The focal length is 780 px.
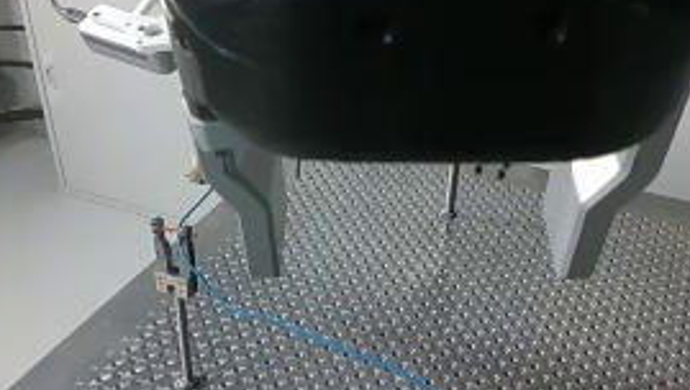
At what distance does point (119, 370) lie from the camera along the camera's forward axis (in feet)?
2.25

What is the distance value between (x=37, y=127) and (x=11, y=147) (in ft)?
0.47

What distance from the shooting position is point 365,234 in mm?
874

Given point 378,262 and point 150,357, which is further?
point 378,262

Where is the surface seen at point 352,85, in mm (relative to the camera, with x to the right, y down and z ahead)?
(1, -12, 87)

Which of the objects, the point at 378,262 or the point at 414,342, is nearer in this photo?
the point at 414,342

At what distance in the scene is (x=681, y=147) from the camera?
137.2 cm

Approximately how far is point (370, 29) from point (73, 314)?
1.83m

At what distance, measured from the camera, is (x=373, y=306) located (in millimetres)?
768

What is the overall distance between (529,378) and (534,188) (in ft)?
1.09

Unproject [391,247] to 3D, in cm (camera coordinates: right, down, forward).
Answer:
(5.1, 5.8, 85.3)

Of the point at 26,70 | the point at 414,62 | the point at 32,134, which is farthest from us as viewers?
the point at 32,134

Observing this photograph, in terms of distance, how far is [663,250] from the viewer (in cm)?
86.3

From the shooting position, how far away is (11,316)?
1.76 m

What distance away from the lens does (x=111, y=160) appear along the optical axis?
205.1 centimetres

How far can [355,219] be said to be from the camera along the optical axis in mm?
900

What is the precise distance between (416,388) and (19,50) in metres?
1.99

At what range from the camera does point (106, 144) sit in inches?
79.92

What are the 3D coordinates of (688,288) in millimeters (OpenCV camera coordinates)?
(357, 97, 805)

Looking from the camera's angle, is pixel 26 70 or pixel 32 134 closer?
pixel 26 70

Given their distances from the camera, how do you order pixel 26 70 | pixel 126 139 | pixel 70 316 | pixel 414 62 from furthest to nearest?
pixel 26 70
pixel 126 139
pixel 70 316
pixel 414 62

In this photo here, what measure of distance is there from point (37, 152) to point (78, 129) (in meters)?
0.42

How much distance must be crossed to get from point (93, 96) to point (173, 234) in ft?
4.86
